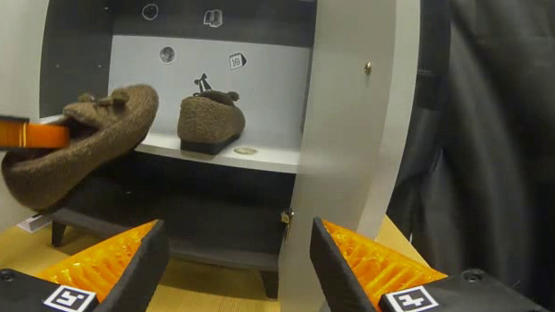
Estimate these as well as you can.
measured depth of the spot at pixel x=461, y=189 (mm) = 858
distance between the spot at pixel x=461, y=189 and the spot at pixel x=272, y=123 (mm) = 708
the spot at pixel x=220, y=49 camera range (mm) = 612
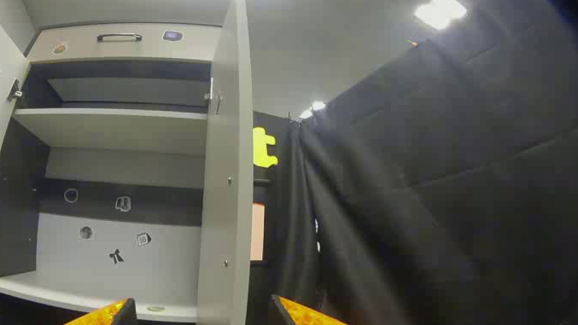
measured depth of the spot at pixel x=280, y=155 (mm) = 1382
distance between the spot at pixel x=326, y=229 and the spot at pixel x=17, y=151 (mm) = 1139
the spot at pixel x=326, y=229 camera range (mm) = 1134
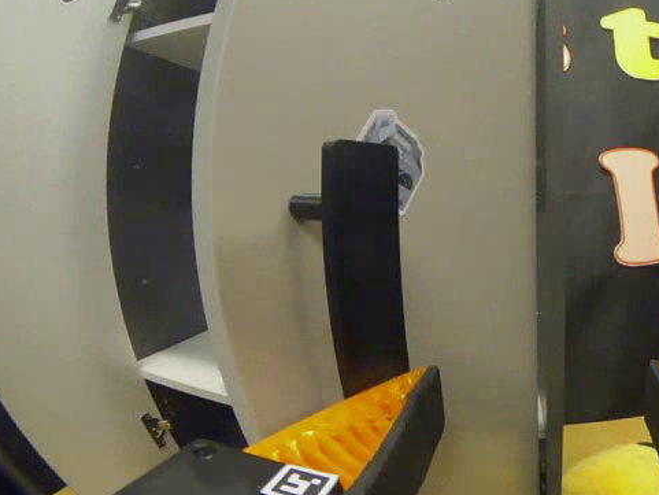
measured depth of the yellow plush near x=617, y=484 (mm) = 459
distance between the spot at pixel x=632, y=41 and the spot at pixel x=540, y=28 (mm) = 838
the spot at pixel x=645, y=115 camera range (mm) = 755
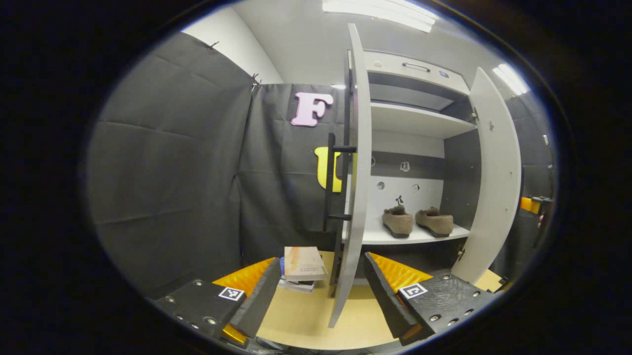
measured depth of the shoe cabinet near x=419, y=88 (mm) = 438
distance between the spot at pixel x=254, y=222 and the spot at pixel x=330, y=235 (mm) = 555
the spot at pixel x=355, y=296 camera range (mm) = 450
